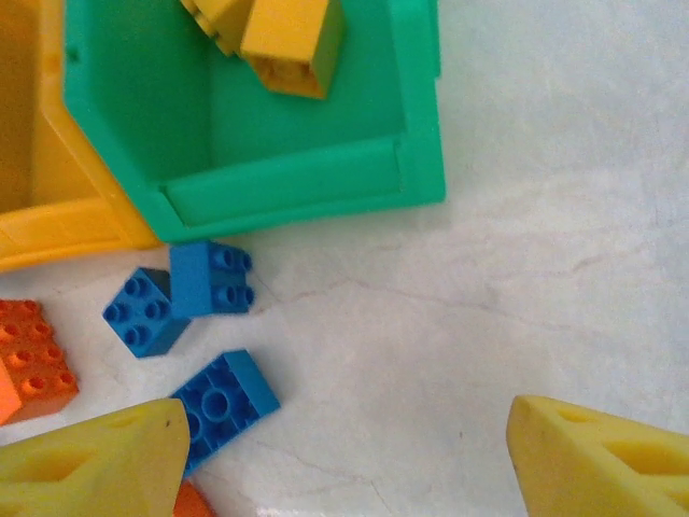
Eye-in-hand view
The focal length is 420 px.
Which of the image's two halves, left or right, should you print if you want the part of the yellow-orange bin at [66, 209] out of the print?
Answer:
right
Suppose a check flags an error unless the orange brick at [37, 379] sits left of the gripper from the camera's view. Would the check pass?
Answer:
yes
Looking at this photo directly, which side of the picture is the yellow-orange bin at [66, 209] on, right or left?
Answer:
left
